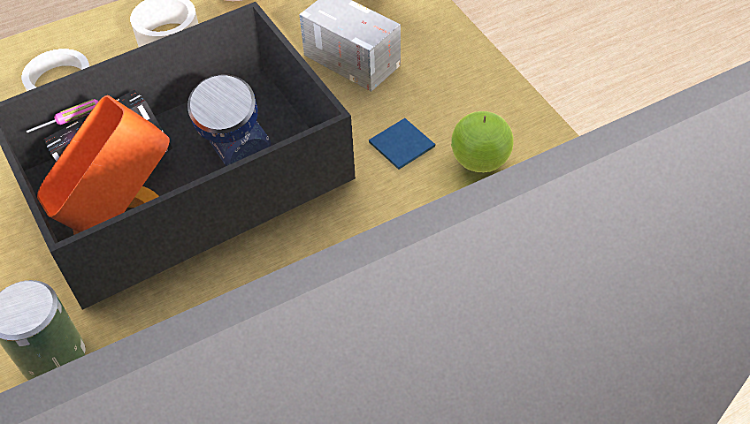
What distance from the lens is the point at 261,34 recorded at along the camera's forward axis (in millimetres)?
1215

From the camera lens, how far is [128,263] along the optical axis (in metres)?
1.029

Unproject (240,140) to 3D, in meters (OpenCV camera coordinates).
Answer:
(-0.172, -0.091, 1.113)

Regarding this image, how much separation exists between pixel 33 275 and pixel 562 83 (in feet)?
6.007

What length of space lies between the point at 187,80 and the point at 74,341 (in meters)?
0.421

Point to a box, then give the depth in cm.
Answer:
(351,41), 120.7 cm

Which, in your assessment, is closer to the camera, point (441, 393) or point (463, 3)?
point (441, 393)

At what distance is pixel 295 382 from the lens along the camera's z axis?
0.512 meters

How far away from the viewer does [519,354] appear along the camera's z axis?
0.653m

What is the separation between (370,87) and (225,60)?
20.9 centimetres

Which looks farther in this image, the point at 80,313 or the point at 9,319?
the point at 80,313

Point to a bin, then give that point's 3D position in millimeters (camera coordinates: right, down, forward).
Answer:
(106, 171), at (-306, -46, 992)

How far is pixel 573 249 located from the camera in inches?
22.35

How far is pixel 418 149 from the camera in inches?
46.38

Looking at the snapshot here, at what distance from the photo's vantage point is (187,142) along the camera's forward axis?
47.25 inches

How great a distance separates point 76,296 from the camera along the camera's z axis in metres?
1.019

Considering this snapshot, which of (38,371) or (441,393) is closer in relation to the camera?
(441,393)

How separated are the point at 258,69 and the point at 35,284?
0.490m

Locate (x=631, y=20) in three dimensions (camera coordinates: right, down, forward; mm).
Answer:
(800, -598, 2719)
